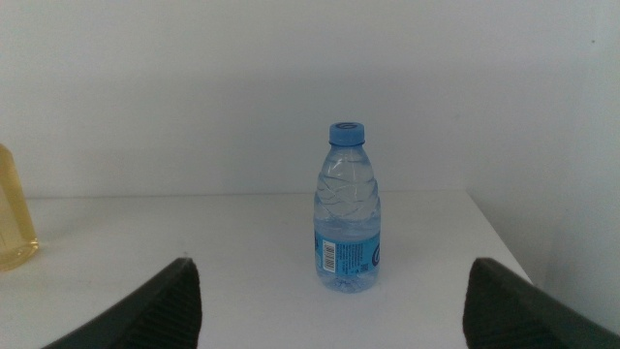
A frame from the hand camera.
Input: Distance from the jaw tips to the bottle seen at (x=347, y=204) along the approach axis?
a) 38.9 cm b) 26.1 cm c) 57.9 cm d) 17.5 cm
Output: b
Input: Would the gripper have to move left or right to meet the bottle seen at (x=347, y=204)?
a) right b) left
Output: a
